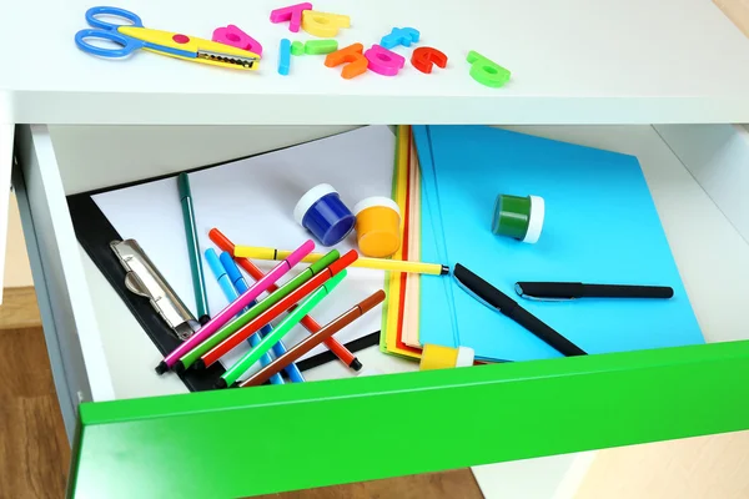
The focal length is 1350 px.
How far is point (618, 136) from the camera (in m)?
1.32
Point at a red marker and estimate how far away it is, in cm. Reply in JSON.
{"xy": [275, 311], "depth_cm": 101.2}
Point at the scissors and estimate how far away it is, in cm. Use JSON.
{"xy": [157, 41], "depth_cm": 100.8}
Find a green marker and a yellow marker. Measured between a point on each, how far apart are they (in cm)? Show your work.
Green marker: at (255, 311), depth ≈ 100.6 cm
Yellow marker: at (358, 262), depth ≈ 108.4 cm
Offset in the image plane ≈ 8.4 cm
Depth offset = 108.4 − 100.6 = 7.8 cm
Straight-line distance = √(offset in the image plane² + depth offset²) = √(8.4² + 7.8²) = 11.5 cm
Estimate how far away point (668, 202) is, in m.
1.25
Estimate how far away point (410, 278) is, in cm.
109.2
